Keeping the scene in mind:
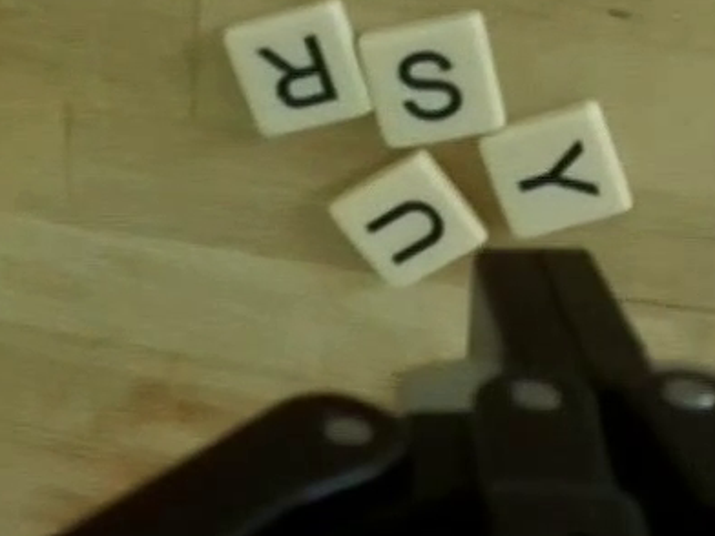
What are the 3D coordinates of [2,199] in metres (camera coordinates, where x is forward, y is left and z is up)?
(0.225, 0.061, 0.012)

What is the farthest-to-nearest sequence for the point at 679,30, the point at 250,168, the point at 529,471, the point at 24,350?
the point at 24,350 > the point at 250,168 > the point at 679,30 > the point at 529,471

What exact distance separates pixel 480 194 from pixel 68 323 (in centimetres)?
7.9

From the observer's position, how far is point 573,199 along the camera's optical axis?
20.6cm

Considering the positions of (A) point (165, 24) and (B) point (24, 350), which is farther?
(B) point (24, 350)

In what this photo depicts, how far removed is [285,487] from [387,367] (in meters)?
0.12

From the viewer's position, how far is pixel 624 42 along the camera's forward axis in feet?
0.64

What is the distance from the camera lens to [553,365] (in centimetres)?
13.7

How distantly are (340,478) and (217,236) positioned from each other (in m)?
0.11

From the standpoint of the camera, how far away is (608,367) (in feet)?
0.46

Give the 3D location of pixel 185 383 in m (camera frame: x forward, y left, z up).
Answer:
(0.241, 0.031, -0.021)

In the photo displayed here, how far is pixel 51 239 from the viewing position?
0.23 m

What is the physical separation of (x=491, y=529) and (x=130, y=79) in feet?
0.42

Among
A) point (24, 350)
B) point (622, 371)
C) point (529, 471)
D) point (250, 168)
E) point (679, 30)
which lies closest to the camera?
point (529, 471)

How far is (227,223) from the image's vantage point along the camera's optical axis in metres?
0.22

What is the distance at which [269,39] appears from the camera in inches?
7.77

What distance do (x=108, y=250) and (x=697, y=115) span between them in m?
0.10

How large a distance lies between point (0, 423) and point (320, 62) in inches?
4.03

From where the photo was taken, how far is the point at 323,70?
0.20m

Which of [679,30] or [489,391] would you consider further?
[679,30]

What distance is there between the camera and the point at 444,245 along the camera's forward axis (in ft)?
0.70

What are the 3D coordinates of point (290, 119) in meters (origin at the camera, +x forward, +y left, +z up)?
(0.204, 0.010, 0.023)

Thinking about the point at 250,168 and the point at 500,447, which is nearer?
the point at 500,447
